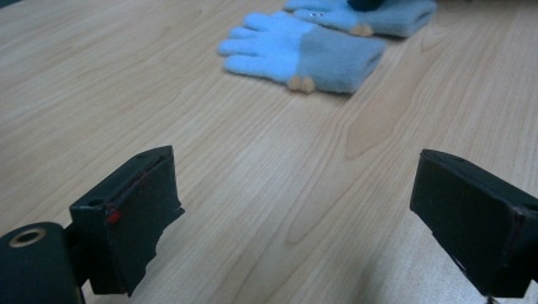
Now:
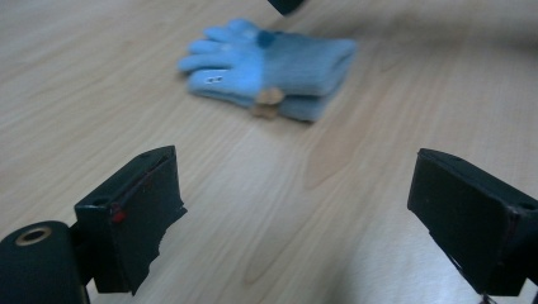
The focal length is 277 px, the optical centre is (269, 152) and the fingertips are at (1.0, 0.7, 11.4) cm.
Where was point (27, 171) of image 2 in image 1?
[77, 139]
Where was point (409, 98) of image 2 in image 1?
[452, 75]
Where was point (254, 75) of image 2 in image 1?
[288, 62]
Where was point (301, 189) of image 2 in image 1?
[342, 158]
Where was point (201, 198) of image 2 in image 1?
[240, 165]
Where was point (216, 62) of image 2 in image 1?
[250, 50]
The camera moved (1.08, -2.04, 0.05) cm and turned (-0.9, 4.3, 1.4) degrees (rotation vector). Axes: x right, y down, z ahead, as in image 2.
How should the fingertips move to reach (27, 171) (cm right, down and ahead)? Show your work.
Match in image 1: (77, 139)
Lens distortion: small
Corrected for the turn = (77, 139) rotated by (0.9, -4.3, -1.4) degrees = (44, 139)
Disparity in y = 139 − 171 = -32 px
Pixels from centre = 139 − 152 = -13 px
Depth = (focal length × move down − pixels from centre × move ahead) ÷ disparity = (277 × (-2.04) − (-13) × 0.05) ÷ (-32) = (-565.08 − (-0.65)) ÷ (-32) = -564.43 ÷ (-32) = 17.6 cm
Right of the camera ≈ -15.6 cm
Down from the camera ≈ 1.2 cm
Offset = (right, down, depth) − fingertips = (-15.6, 1.2, 17.6) − (1.0, 0.7, 11.4) = (-16.6, 0.5, 6.2) cm
Would the fingertips close on that exact spot? no
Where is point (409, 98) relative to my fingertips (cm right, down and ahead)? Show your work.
Match in image 1: (452, 75)
Lens distortion: small
Corrected for the turn = (452, 75) rotated by (0.9, -4.3, -1.4) degrees = (422, 70)
Disparity in y = 70 − 98 = -28 px
Pixels from centre = 70 − 152 = -82 px
Depth = (focal length × move down − pixels from centre × move ahead) ÷ disparity = (277 × (-2.04) − (-82) × 0.05) ÷ (-28) = (-565.08 − (-4.1)) ÷ (-28) = -560.98 ÷ (-28) = 20.0 cm
Right of the camera = (x − centre x) × depth ÷ focal length = (409 − 269) × 20.0 ÷ 277 = 10.1 cm
Down from the camera = (y − centre y) × depth ÷ focal length = (98 − 152) × 20.0 ÷ 277 = -3.9 cm
Offset = (right, down, depth) − fingertips = (10.1, -3.9, 20.0) − (1.0, 0.7, 11.4) = (9.1, -4.6, 8.6) cm
Would the fingertips close on that exact spot? no
